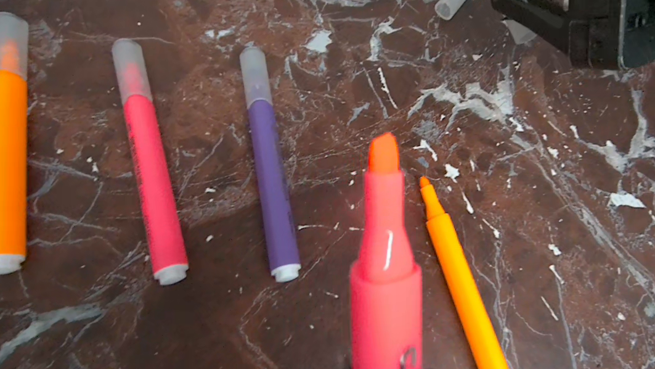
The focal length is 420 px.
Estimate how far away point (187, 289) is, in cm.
21.4
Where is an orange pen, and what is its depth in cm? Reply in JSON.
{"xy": [463, 289], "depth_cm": 23.4}
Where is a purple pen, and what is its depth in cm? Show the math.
Pixel: (262, 119)
Edge pixels: (254, 47), (287, 281)
Size in the image = √((287 − 254)² + (281 − 47)²) = 236 px
Real size ≈ 13.7 cm
Depth = focal length × real size / size in the image = 420 × 13.7 / 236 = 24.4 cm
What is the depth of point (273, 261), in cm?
21.8
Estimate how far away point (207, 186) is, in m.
0.236
